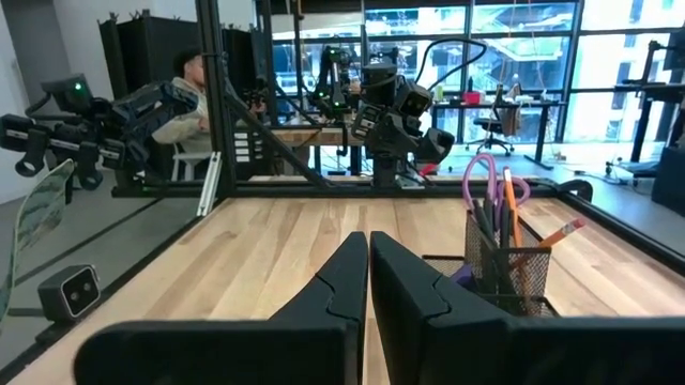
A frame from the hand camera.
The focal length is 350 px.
Find the real distance, not the image one, between the spot at column 231, row 226 and the spot at column 306, row 203. (in cm) Just the number. -> 16.8
Is it the case that the spot at column 374, row 121 lies farther from the camera than the spot at column 653, row 50? -> No
Answer this for the image: the spot at column 231, row 226 closer to the camera than the spot at column 627, row 212? -> Yes
depth from camera for the spot at column 306, row 203
(in cm) Just the number. -> 73.5
